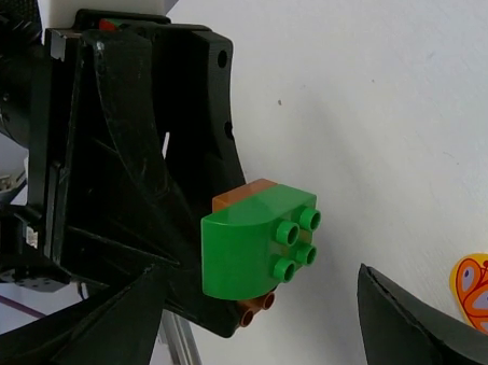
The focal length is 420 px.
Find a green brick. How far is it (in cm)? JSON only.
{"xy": [258, 240], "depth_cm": 14.8}
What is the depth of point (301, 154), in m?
0.410
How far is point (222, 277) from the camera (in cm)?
15.1
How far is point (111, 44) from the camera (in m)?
0.132
